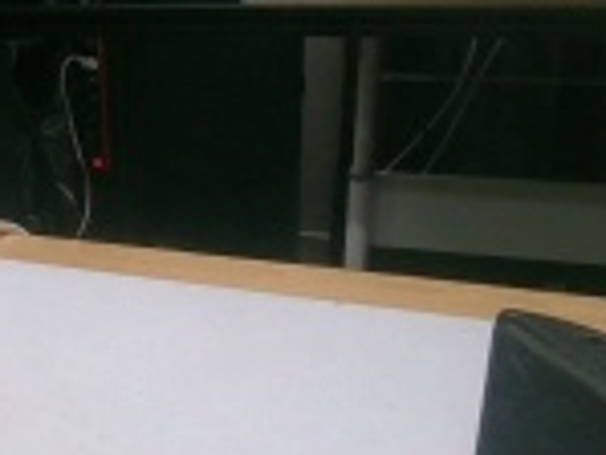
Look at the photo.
For the spot at (571, 2) versus the spot at (213, 225), the deeper object is the spot at (213, 225).
The z-distance from the camera to the spot at (107, 209) is 2.3 meters.
Looking through the camera, the spot at (372, 266) is about 2.0 meters away.
The spot at (46, 176) lies at roughly 2.1 meters from the camera.
